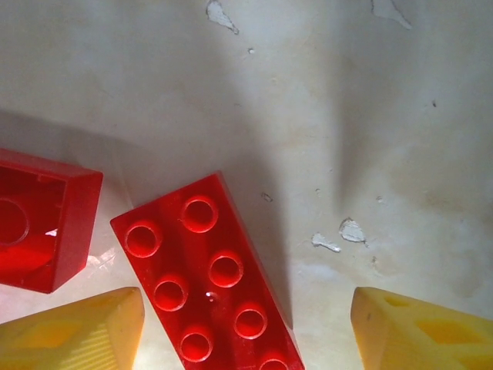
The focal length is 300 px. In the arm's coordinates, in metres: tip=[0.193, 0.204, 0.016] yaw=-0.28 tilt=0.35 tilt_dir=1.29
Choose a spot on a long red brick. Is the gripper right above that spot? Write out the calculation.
Long red brick: pixel (208, 270)
Where the gripper would land: (248, 302)
Gap right in the picture ≈ -0.011 m
Gap up in the picture ≈ 0.016 m
Picture right, in the arm's axes = (cos(yaw), sin(yaw)) = (cos(-0.28), sin(-0.28)) = (0.961, -0.276)
Picture up, in the arm's axes = (-sin(yaw), cos(yaw)) = (0.276, 0.961)
Move = gap right · picture right + gap up · picture up = -0.011 · (0.961, -0.276) + 0.016 · (0.276, 0.961) = (-0.006, 0.018) m
New position = tip + move = (0.193, 0.204) + (-0.006, 0.018) = (0.187, 0.222) m
Distance to move = √((-0.006)² + 0.018²) = 0.019 m
Lined up (within 0.02 m)? 0.019 < 0.02, so yes
